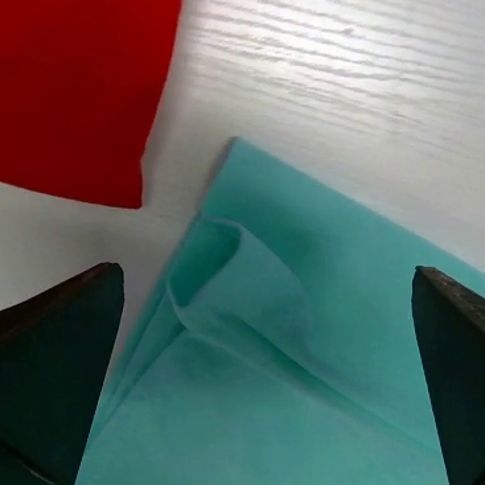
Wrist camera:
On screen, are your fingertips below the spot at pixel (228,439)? no
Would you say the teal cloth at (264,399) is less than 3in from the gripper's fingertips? no
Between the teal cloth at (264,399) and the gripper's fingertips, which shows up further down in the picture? the teal cloth at (264,399)
